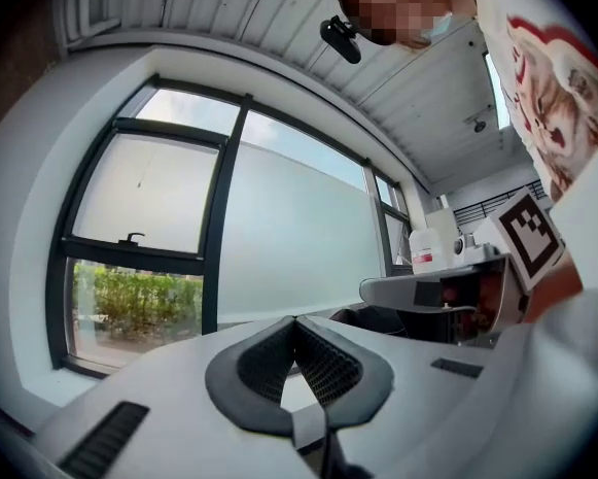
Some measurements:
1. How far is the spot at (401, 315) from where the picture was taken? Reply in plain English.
About 13 cm from the camera.
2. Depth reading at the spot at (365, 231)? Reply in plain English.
The spot at (365, 231) sits about 166 cm away.
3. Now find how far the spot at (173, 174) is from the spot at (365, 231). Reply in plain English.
178 cm
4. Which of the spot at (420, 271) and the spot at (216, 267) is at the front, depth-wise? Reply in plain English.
The spot at (216, 267), I think.
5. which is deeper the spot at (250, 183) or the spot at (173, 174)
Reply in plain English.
Probably the spot at (250, 183).
